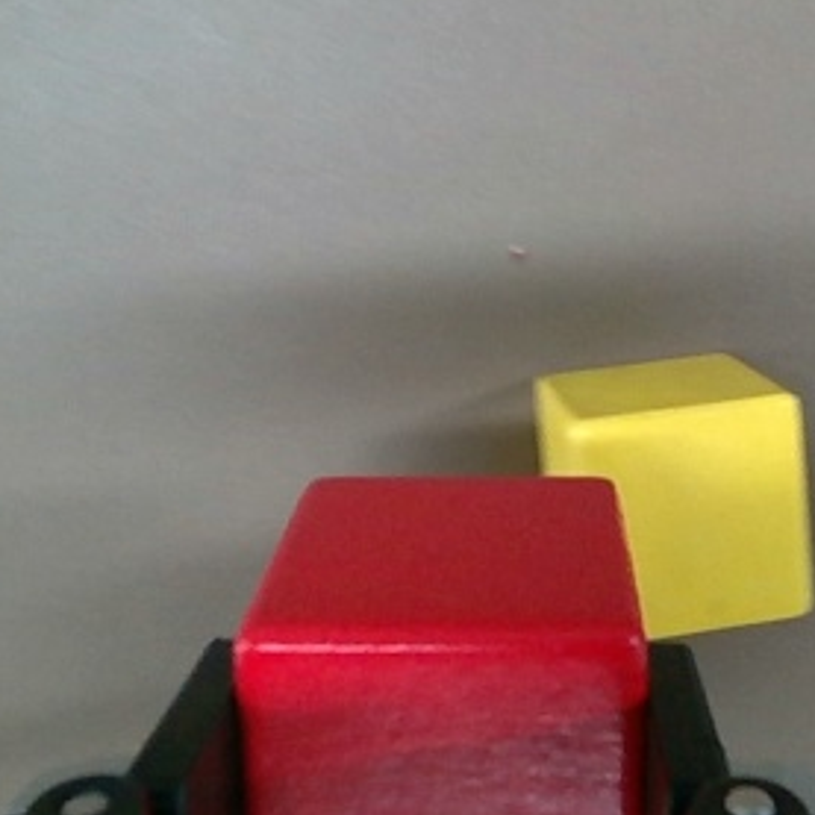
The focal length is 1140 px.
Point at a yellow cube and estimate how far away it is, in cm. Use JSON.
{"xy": [695, 436], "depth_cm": 23.6}
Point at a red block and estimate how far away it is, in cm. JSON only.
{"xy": [439, 648], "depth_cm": 13.8}
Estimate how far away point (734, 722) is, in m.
0.297
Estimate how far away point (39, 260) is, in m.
0.259
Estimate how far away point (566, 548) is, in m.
0.160
